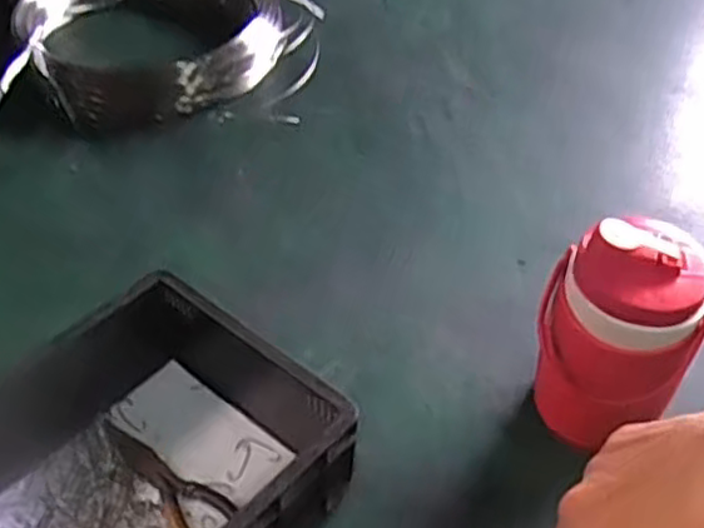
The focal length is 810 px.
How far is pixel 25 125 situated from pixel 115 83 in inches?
5.19

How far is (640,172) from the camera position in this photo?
1.103 m

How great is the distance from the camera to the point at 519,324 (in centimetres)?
83.7

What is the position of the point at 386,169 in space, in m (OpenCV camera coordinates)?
(0.045, -0.122, 1.036)

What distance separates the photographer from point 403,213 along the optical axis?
38.43 inches

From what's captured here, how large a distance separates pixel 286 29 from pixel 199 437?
0.717 m

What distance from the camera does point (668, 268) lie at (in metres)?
0.624

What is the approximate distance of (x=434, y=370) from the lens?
814mm

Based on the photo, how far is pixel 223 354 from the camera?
2.501 ft

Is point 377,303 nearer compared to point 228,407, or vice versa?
point 228,407

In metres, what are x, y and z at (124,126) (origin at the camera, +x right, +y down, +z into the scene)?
(-0.308, -0.186, 1.106)

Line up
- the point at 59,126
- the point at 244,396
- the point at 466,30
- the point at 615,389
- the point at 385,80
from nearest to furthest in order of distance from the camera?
the point at 615,389, the point at 244,396, the point at 59,126, the point at 385,80, the point at 466,30

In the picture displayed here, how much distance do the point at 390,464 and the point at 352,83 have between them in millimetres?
642

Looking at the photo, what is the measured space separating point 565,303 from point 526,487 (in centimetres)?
18.6

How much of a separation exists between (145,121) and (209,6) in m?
0.303

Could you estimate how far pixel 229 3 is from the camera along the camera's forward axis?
1.296 meters

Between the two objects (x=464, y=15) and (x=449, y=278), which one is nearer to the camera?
(x=449, y=278)

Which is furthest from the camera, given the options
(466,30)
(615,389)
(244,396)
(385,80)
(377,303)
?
(466,30)

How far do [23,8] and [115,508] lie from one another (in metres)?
0.793

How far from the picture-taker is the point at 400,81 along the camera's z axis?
1.233 metres

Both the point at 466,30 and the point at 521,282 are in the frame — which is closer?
the point at 521,282

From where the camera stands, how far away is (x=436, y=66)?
1.271 metres

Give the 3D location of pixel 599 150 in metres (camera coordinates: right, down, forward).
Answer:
(0.345, -0.158, 1.110)
